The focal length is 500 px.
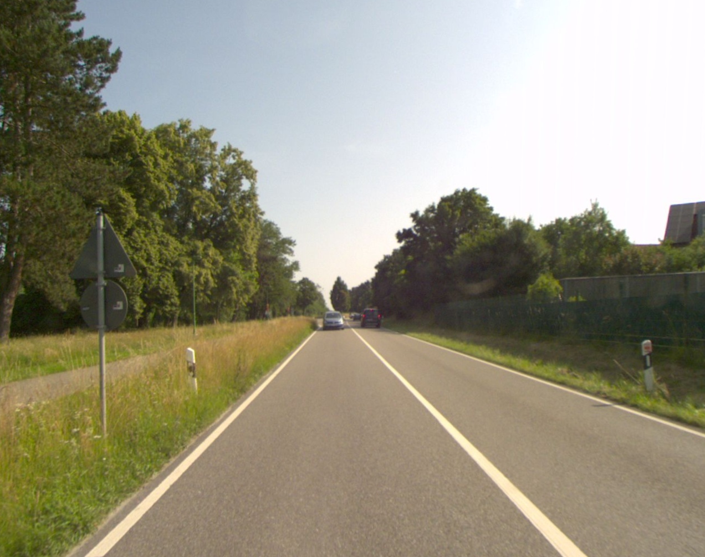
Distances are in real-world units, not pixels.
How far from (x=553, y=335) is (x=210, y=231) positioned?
3711cm

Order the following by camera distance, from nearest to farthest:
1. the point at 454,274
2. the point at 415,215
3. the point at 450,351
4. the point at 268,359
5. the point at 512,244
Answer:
the point at 268,359 → the point at 450,351 → the point at 512,244 → the point at 454,274 → the point at 415,215

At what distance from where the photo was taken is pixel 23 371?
13641 mm

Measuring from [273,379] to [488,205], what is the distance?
145ft

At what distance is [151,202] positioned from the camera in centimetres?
4166

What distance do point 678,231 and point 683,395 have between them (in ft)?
122

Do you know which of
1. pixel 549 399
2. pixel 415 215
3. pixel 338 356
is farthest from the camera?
pixel 415 215

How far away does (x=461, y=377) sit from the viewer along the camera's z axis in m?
12.4

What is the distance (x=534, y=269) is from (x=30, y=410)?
1456 inches

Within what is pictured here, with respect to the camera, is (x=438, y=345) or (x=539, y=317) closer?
(x=539, y=317)

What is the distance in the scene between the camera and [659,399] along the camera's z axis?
29.2ft

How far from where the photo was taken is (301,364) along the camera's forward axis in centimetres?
1598

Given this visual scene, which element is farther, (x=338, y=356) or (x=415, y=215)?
(x=415, y=215)

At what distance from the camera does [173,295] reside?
38.6m

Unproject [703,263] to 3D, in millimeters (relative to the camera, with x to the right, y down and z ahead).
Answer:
(23934, -936, 35125)

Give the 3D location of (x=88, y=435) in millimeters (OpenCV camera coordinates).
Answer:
(-2791, 1661, 5161)

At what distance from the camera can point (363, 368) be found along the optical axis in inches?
571

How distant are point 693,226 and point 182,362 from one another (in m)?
43.1

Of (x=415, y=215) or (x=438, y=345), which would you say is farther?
(x=415, y=215)

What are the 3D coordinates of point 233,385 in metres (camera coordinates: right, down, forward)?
(-2.37, 2.12, 9.83)

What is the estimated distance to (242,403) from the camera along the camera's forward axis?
9.51 m

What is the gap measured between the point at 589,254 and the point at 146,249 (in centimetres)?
3274

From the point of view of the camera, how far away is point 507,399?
9.37m
